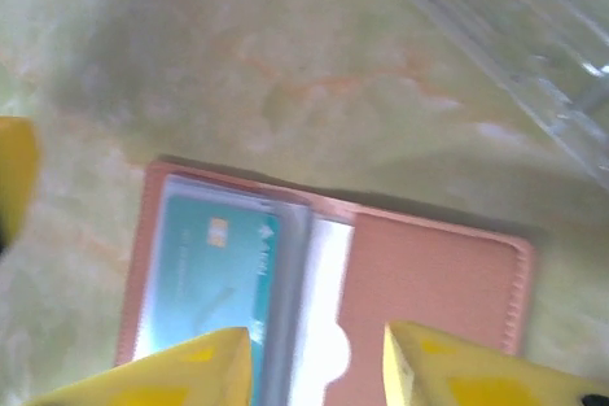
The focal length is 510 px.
Query: If the image is split into two equal columns numbered 0 and 1 from the right, which holds the teal-green plastic credit card at (206, 273), column 1 or column 0?
Result: Column 1
Query: A person stands in front of the camera, facing it. Which of their hands, right or left, is farther from the open pinkish-brown leather-like card holder at (439, 273)?
Result: Right
